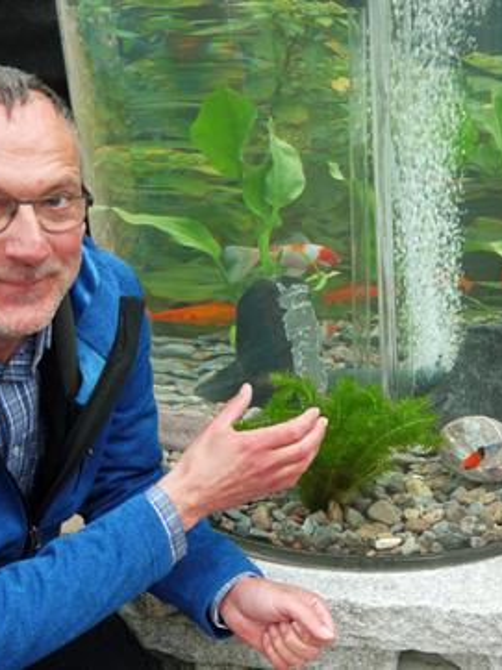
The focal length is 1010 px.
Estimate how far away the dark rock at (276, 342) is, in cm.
220.5
